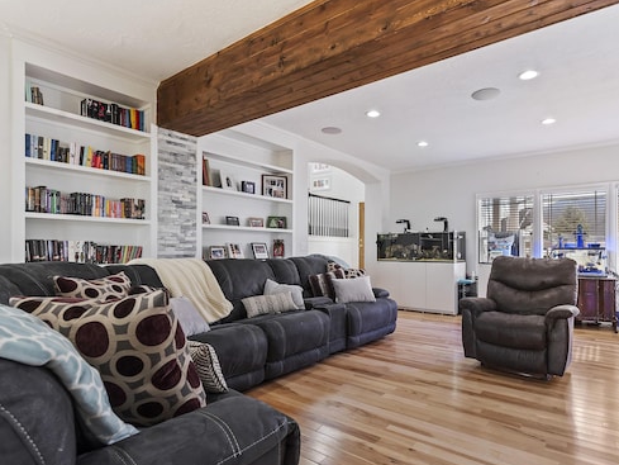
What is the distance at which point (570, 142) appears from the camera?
4981 mm

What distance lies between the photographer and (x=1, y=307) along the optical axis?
2.84 ft

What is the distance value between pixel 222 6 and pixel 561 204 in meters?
5.22

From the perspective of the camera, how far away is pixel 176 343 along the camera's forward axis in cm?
113

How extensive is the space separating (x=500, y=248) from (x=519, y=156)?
4.86 ft

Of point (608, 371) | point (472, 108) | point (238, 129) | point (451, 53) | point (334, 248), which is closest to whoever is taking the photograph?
point (451, 53)

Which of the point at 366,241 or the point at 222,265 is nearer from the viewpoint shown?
the point at 222,265

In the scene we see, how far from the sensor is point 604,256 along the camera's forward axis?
193 inches

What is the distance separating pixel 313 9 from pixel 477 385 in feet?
9.29

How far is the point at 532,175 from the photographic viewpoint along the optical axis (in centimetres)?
558

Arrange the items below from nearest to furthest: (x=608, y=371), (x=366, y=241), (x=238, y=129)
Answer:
1. (x=608, y=371)
2. (x=238, y=129)
3. (x=366, y=241)

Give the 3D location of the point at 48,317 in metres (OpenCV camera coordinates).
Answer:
(-0.73, 0.24, 1.14)

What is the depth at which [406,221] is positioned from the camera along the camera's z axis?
6.71 m

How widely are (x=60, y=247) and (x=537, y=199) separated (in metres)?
5.99

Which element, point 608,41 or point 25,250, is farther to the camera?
point 25,250

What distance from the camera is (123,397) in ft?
3.40

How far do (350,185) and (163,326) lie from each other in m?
8.23

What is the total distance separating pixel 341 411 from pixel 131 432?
1.63m

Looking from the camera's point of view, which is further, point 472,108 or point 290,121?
point 290,121

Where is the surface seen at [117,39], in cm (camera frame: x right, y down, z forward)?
(-144, -146, 309)

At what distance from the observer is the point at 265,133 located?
4.91m

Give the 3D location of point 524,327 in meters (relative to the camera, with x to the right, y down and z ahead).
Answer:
(1.64, 0.72, 2.70)

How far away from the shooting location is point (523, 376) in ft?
9.11
